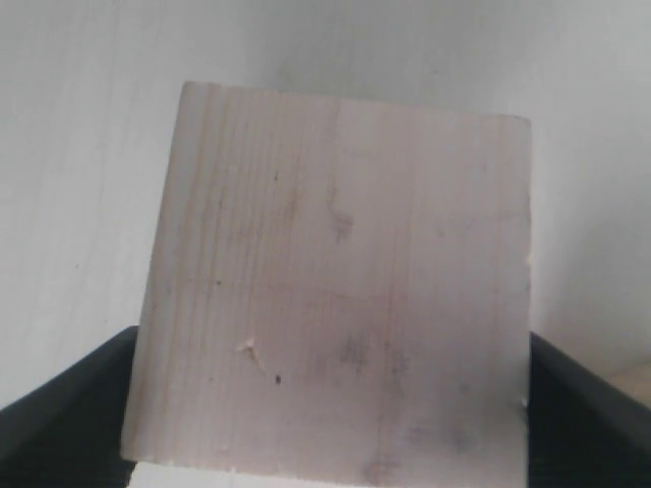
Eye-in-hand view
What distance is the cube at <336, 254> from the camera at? 97 millimeters
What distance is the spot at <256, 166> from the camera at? 100 millimeters
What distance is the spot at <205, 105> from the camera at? 102 millimeters
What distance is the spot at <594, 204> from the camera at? 185 millimeters
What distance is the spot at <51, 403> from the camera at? 79 millimeters
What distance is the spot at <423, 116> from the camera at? 102 millimeters
